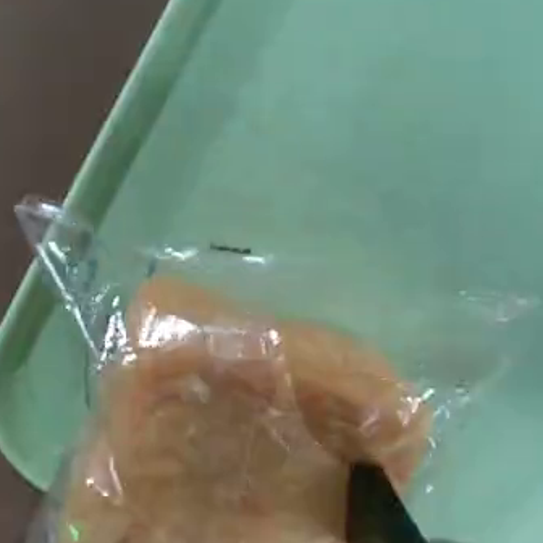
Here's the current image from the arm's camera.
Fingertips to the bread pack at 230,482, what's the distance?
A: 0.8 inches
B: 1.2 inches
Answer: A
